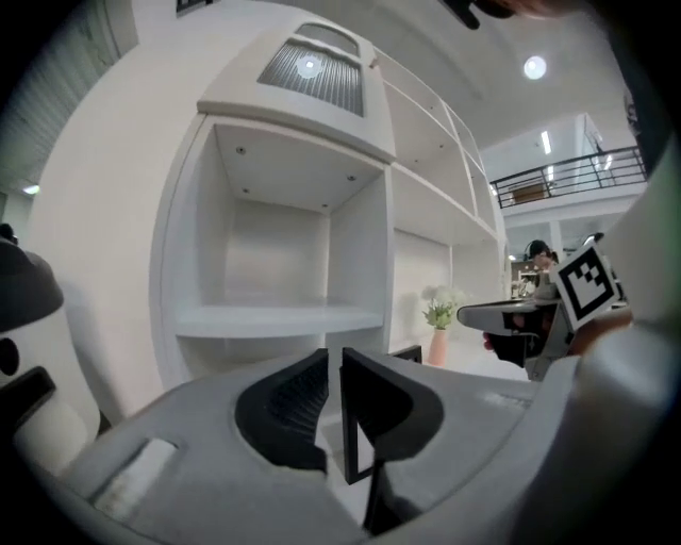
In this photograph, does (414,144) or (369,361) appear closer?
(369,361)

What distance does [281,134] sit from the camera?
0.166 meters

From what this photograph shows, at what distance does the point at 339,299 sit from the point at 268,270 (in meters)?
0.189

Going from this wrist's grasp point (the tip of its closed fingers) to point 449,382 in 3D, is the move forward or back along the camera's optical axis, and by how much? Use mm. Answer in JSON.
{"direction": "back", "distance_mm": 52}

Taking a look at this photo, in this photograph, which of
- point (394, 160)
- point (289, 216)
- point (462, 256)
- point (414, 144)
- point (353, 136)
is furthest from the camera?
point (462, 256)

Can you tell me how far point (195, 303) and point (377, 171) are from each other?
0.337m

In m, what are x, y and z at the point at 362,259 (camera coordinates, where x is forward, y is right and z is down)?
(0.286, 0.045, -0.021)

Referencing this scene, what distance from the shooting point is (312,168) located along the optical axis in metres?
0.240

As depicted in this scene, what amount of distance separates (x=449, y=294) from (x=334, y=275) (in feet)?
1.173

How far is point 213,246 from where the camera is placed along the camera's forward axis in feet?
0.780

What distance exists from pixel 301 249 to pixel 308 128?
0.929 ft

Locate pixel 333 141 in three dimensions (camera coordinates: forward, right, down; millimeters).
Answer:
(194, -5, -186)

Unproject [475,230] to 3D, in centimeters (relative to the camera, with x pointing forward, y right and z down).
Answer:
(47.4, 50.4, -14.7)

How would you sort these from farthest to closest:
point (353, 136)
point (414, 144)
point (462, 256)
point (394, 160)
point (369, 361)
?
point (462, 256) → point (414, 144) → point (394, 160) → point (353, 136) → point (369, 361)

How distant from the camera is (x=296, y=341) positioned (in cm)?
41.7

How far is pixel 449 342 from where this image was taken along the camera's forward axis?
2.184 ft

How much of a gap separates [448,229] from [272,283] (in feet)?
1.991

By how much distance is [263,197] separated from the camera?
0.338 metres

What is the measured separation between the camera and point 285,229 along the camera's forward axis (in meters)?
0.397

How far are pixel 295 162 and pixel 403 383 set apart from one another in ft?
0.964

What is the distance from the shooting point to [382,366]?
8.2 cm

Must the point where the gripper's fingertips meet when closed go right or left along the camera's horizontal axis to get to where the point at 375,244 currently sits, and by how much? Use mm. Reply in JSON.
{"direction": "right", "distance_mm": 53}

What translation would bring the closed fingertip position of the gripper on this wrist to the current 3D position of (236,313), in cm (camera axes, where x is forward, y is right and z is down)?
(7.8, -14.0, 0.3)

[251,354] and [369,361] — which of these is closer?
[369,361]

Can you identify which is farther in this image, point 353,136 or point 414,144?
point 414,144

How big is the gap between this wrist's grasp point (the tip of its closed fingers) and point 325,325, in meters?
0.081

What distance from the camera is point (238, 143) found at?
169 mm
